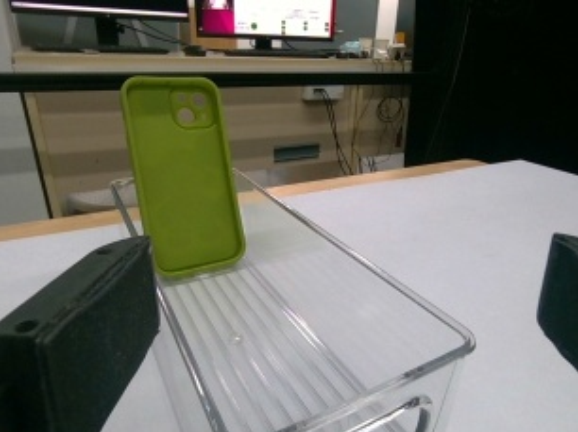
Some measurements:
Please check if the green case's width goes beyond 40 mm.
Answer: Yep
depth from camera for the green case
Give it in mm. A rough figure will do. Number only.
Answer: 324
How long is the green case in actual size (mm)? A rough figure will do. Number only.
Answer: 153
